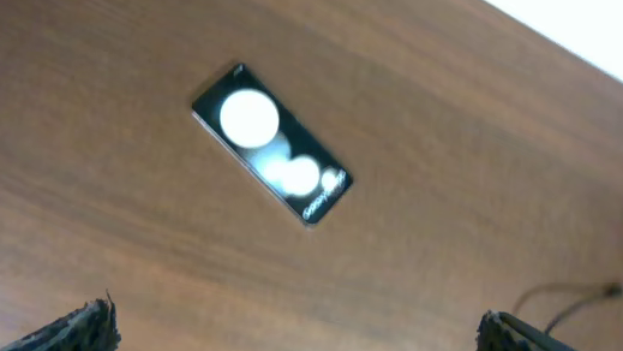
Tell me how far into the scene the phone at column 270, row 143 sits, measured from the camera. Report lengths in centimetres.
38.5 cm

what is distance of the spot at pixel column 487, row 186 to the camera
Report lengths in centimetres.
44.4 cm

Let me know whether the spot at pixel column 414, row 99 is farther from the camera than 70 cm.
no

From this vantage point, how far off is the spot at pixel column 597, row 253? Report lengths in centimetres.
46.9 cm

